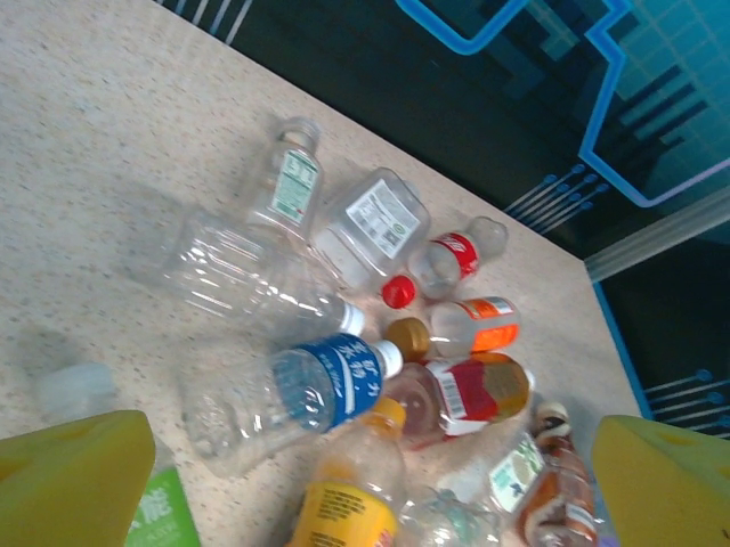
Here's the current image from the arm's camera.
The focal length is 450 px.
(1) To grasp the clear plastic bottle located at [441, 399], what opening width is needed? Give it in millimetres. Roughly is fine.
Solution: roughly 60 millimetres
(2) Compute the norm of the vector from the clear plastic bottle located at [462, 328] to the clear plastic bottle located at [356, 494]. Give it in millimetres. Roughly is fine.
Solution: roughly 200 millimetres
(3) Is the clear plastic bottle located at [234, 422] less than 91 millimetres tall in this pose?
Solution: yes
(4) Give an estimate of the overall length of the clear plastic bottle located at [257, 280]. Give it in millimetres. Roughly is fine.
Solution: roughly 171 millimetres
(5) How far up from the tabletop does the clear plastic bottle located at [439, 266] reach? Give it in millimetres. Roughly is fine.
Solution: roughly 62 millimetres
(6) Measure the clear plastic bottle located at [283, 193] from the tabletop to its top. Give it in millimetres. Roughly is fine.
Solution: roughly 59 millimetres
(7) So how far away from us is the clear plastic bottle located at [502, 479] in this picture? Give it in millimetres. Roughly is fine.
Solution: roughly 345 millimetres
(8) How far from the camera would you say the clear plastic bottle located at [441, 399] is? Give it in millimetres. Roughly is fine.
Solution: roughly 338 millimetres
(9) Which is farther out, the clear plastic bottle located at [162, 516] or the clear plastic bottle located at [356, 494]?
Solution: the clear plastic bottle located at [356, 494]
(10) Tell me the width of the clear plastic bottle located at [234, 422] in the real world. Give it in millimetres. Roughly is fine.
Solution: roughly 58 millimetres
